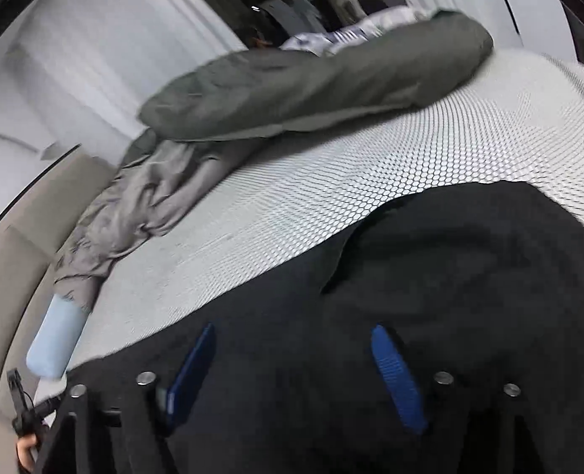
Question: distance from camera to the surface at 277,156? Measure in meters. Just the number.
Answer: 0.585

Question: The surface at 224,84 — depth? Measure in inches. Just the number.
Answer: 23.6

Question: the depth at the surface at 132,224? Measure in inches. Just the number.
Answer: 29.4

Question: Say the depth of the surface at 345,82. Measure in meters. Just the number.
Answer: 0.387

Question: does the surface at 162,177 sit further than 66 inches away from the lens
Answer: No

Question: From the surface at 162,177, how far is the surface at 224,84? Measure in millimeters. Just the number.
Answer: 320

